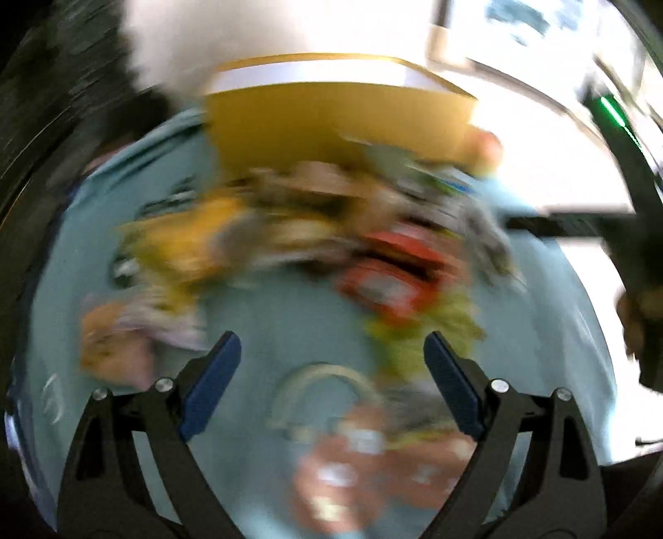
[request] From where this photo was taken, how far away is the snack packets at column 290, row 241 (inches)?
[reply] 7.5 in.
[request] Give me the depth of pixel column 319, row 325. [inches]
[reply] 7.6 in.
[request] Depth to pixel column 301, row 297, please. [inches]
[reply] 8.0 in.
[request] I need the actual distance from the snack packets at column 290, row 241 to pixel column 319, row 325, not the on-screen one. [inches]
[reply] 2.7 in.
[request] Taking depth into account, what's the distance between pixel column 301, row 297 and pixel column 240, row 223 (inches)?
[reply] 3.0 in.
[request] Where along the depth axis is pixel column 240, row 223, counting from the camera (inches)?
[reply] 7.3 in.
[request] Camera-to-pixel column 478, row 332 range (inches)?
[reply] 7.0 in.
